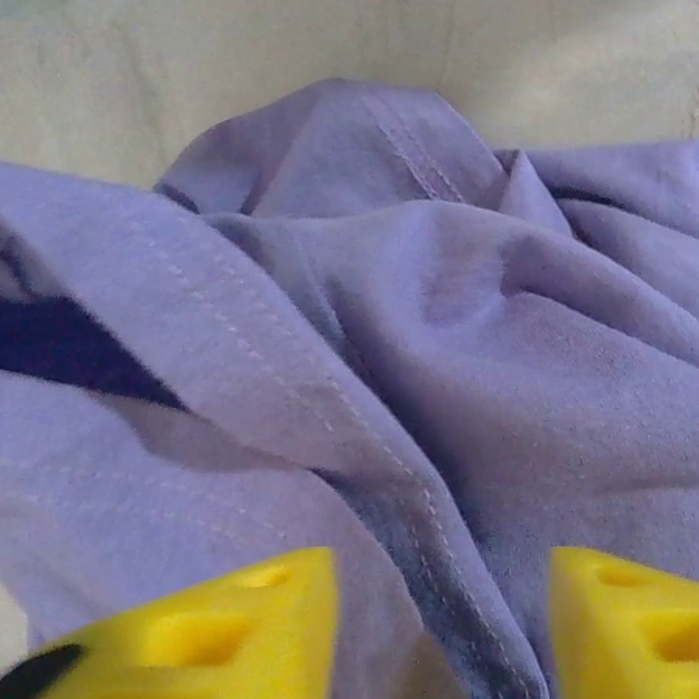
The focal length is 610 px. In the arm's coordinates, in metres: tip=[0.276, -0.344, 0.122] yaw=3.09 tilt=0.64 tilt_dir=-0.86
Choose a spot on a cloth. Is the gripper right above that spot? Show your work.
Cloth: pixel (436, 355)
Where the gripper would land: (472, 557)
Error right in the picture: about -0.010 m
Error up in the picture: about 0.034 m
Picture right, in the arm's axes = (cos(yaw), sin(yaw)) = (cos(3.09), sin(3.09)) = (-0.999, 0.052)
Picture up, in the arm's axes = (-sin(yaw), cos(yaw)) = (-0.052, -0.999)
Move = error right * picture right + error up * picture up = -0.010 * (-0.999, 0.052) + 0.034 * (-0.052, -0.999) = (0.008, -0.034) m
Target = tip + move = (0.276, -0.344) + (0.008, -0.034) = (0.284, -0.378) m
Length of the move = sqrt(0.008^2 + (-0.034)^2) = 0.035 m
Lined up (within 0.02 m)? 0.035 >= 0.02, so no
